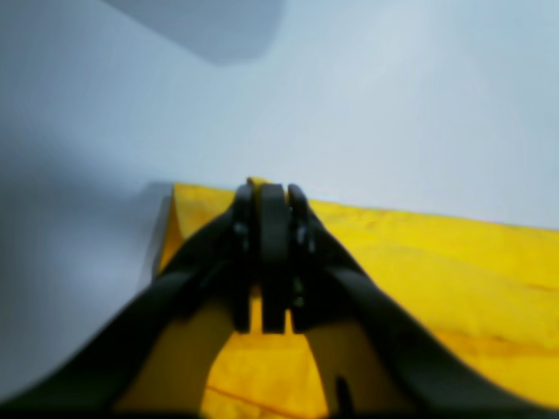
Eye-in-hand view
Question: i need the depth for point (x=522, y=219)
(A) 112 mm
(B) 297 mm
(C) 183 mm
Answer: B

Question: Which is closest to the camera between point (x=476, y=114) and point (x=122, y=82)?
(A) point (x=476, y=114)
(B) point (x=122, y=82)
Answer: B

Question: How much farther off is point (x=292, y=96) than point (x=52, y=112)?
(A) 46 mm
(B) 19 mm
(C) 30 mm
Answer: A

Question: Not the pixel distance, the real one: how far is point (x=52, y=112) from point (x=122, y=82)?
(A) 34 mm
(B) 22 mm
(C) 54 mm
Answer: C

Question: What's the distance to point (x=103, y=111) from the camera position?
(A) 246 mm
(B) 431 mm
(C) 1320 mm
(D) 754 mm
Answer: A

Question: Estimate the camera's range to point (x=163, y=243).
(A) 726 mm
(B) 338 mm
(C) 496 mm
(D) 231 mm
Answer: D

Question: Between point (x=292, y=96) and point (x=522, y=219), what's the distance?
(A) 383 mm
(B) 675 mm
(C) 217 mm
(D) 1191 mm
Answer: C

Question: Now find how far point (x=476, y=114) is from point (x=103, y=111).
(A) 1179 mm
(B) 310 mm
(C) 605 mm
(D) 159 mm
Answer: B

